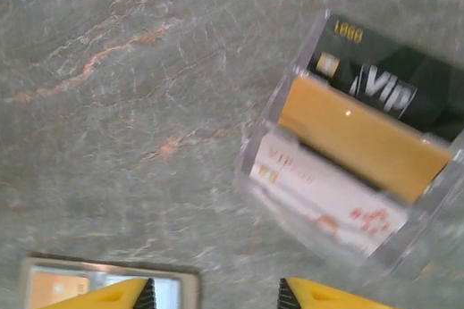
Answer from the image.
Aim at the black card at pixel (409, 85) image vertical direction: Up
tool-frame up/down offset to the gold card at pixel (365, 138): 4 millimeters up
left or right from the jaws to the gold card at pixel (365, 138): Right
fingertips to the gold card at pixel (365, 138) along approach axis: 101 millimeters
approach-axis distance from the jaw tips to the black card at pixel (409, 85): 106 millimeters
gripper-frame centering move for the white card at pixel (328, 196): 63 millimeters right and 31 millimeters down
